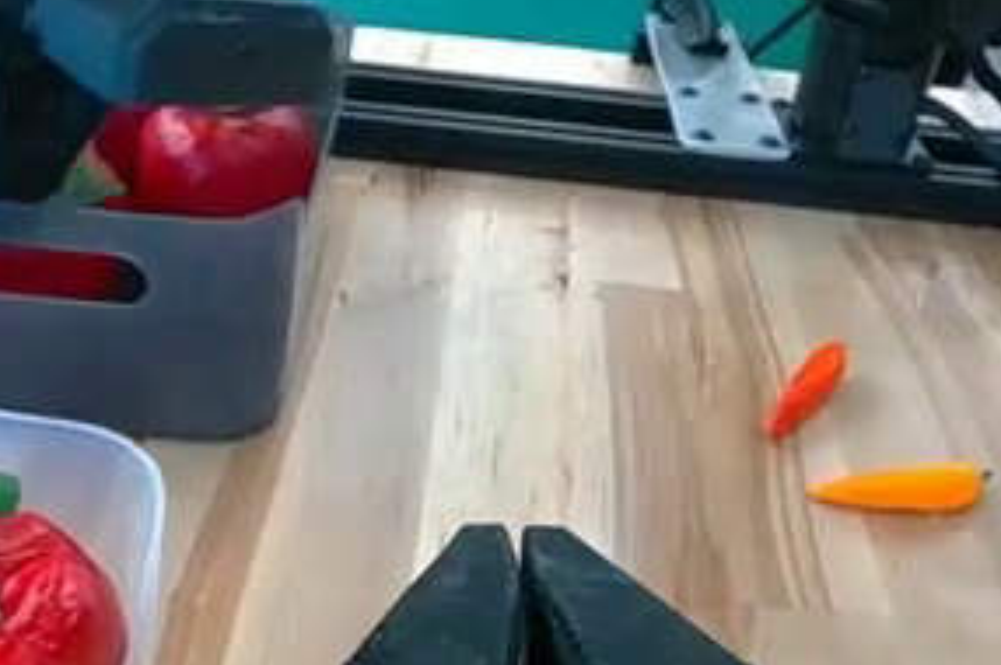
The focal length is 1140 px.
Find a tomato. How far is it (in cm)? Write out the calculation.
Position in the image: (229, 162)
Edges: (141, 161), (316, 161)
Size in pixels = 316 - 141 = 175 px
Physical size: about 5.9 cm
Depth = focal length * physical size / size in pixels = 1140 * 5.9 / 175 = 38.4 cm
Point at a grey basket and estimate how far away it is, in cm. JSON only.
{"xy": [169, 362], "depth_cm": 32.3}
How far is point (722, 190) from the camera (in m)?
0.517
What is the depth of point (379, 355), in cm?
39.8
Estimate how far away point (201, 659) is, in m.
0.282
